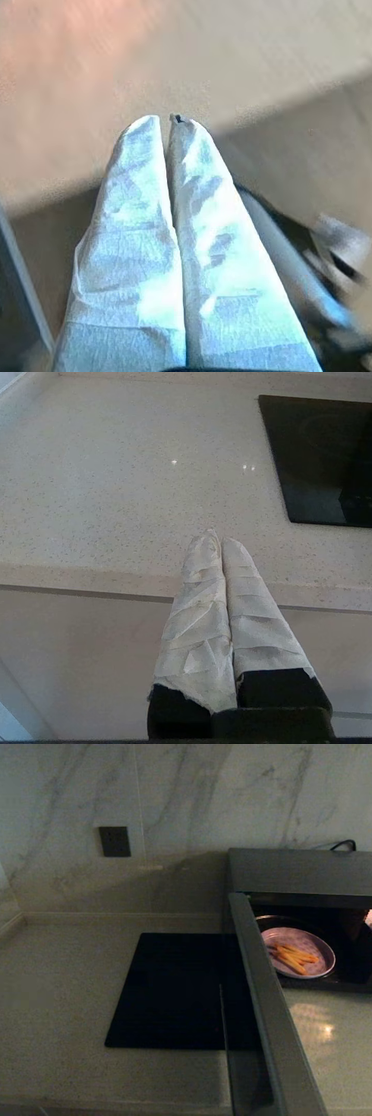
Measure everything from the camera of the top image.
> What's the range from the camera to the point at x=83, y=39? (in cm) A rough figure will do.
Around 40 cm.
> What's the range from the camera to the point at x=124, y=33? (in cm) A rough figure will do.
Around 39 cm.
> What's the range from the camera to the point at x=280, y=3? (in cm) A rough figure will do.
Around 37 cm.
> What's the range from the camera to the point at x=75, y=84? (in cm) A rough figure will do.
Around 40 cm.
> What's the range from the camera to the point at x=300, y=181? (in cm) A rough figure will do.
Around 123 cm.
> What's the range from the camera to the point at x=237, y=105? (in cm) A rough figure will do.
Around 39 cm.
